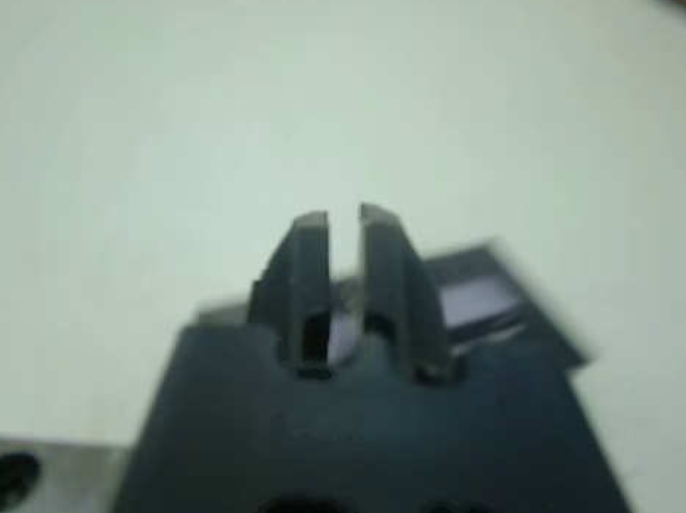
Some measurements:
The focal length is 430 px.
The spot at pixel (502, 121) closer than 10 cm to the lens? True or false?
False.
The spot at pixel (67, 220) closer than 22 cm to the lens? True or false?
True.
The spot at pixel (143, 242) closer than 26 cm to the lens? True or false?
True.
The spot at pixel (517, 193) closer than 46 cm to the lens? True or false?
True.
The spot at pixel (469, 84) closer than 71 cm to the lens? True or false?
True.
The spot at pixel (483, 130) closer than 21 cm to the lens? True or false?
False.
